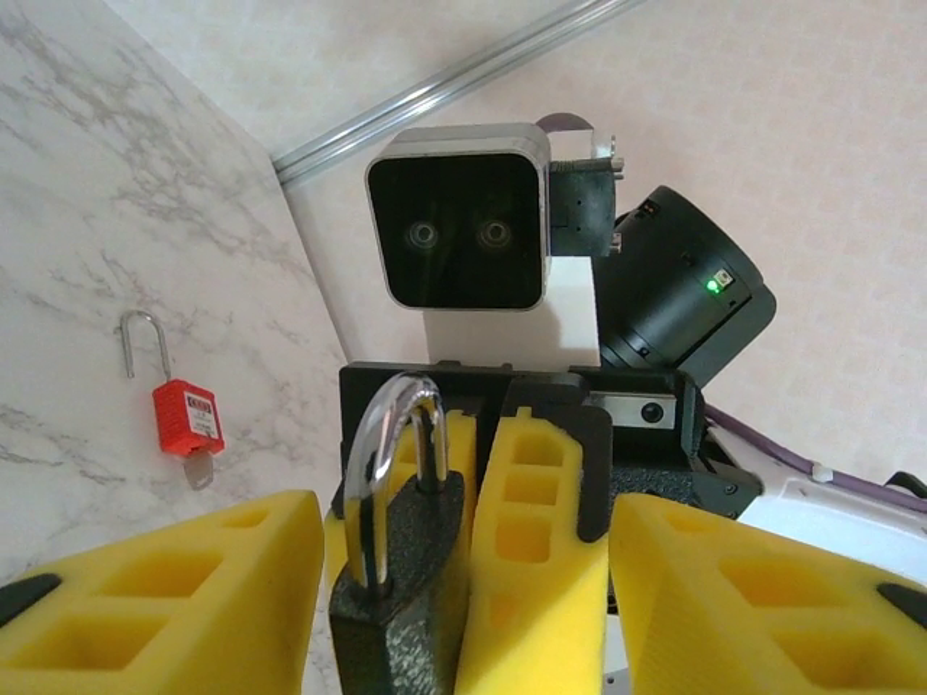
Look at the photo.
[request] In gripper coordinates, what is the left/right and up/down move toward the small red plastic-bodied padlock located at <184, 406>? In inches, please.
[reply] left: 7.3 / down: 5.7
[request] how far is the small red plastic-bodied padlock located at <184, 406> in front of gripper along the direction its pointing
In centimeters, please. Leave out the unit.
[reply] 23.0
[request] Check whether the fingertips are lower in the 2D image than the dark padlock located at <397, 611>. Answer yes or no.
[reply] no
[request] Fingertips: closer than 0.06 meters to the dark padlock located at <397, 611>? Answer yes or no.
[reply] yes
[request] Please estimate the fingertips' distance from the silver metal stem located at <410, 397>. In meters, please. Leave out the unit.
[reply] 0.033
